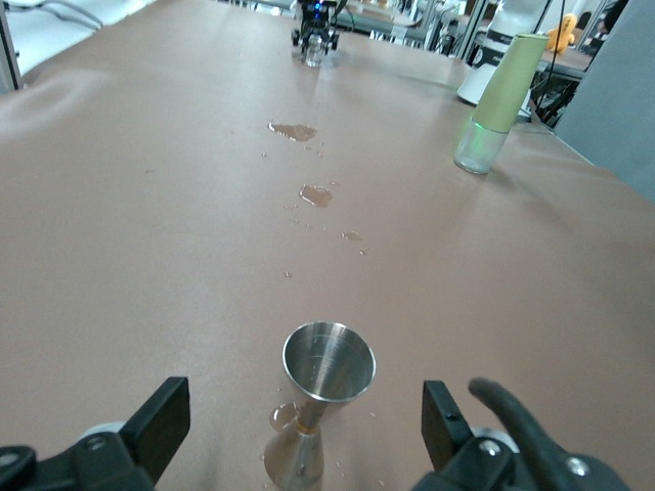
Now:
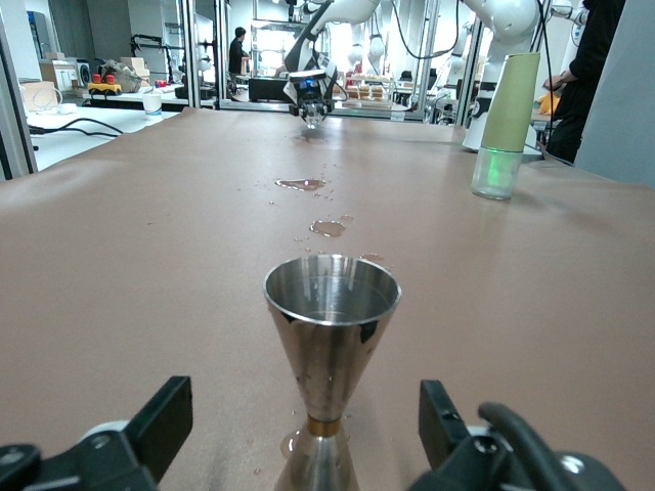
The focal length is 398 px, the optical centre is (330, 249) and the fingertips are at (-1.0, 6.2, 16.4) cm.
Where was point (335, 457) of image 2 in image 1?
[312, 445]
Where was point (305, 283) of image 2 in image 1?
[308, 340]
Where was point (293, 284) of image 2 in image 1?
[300, 342]
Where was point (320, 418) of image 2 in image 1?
[305, 425]
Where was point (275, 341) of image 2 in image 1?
[267, 322]
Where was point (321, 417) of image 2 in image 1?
[306, 425]
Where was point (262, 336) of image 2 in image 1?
[257, 315]
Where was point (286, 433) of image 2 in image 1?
[274, 407]
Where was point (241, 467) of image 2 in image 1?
[237, 434]
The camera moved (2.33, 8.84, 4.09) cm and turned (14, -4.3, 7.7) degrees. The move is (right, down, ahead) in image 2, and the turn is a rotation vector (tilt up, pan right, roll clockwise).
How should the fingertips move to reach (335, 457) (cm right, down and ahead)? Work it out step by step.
Same point in image 1: (312, 445)
Lens distortion: small
Without the rotation = (312, 445) rotated by (-14, 4.3, -7.7) degrees = (380, 585)
Disparity in y = 585 - 457 = 128 px
Pixels from centre = 585 - 249 = 336 px
Depth = (focal length * move down - pixels from centre * move ahead) / disparity = (398 * 8.84 - 336 * 4.09) / 128 = (3518.32 - 1374.24) / 128 = 2144.08 / 128 = 16.8 cm
Right of the camera = (x - centre x) * depth / focal length = (335 - 330) * 16.8 / 398 = 0.2 cm
Down from the camera = (y - centre y) * depth / focal length = (457 - 249) * 16.8 / 398 = 8.8 cm
Offset = (right, down, depth) - fingertips = (0.2, 8.8, 16.8) - (-1.0, 6.2, 16.4) = (1.2, 2.6, 0.4) cm
Between the fingers? no
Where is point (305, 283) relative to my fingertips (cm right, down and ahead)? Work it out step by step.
Same point in image 1: (308, 340)
Lens distortion: small
Without the rotation = (308, 340) rotated by (-14, 4.3, -7.7) degrees = (358, 451)
Disparity in y = 451 - 283 = 168 px
Pixels from centre = 451 - 249 = 202 px
Depth = (focal length * move down - pixels from centre * move ahead) / disparity = (398 * 8.84 - 202 * 4.09) / 168 = (3518.32 - 826.18) / 168 = 2692.14 / 168 = 16.0 cm
Right of the camera = (x - centre x) * depth / focal length = (305 - 330) * 16.0 / 398 = -1.0 cm
Down from the camera = (y - centre y) * depth / focal length = (283 - 249) * 16.0 / 398 = 1.4 cm
Offset = (right, down, depth) - fingertips = (-1.0, 1.4, 16.0) - (-1.0, 6.2, 16.4) = (0.0, -4.8, -0.4) cm
Between the fingers? no
